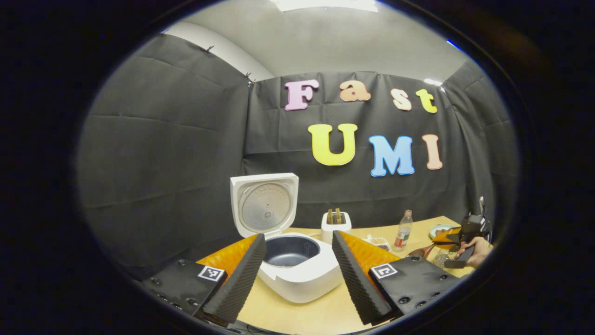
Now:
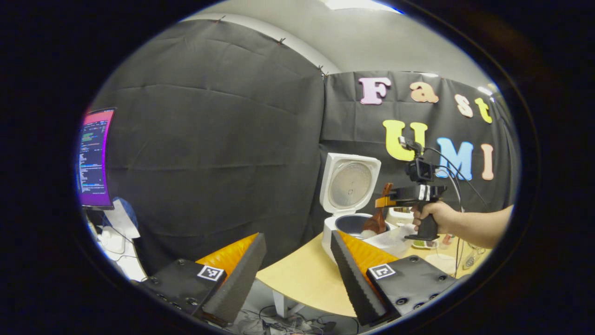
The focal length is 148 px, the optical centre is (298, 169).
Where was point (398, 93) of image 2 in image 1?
[326, 94]
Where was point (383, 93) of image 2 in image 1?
[309, 96]
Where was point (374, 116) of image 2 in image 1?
[299, 122]
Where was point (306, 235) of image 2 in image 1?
hidden
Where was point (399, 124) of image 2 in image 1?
[325, 128]
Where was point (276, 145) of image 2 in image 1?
[193, 167]
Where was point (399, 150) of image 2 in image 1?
[327, 155]
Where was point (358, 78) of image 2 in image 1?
[284, 83]
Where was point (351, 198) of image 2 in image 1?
[271, 221]
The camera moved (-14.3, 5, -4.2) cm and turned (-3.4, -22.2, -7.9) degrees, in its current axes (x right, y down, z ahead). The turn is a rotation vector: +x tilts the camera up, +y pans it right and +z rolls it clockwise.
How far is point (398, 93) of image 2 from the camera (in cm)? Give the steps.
In image 1: (326, 94)
Lens distortion: too large to triangulate
Estimated depth ≈ 86.0 cm
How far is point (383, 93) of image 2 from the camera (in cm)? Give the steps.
In image 1: (309, 96)
Lens distortion: too large to triangulate
Estimated depth ≈ 94.7 cm
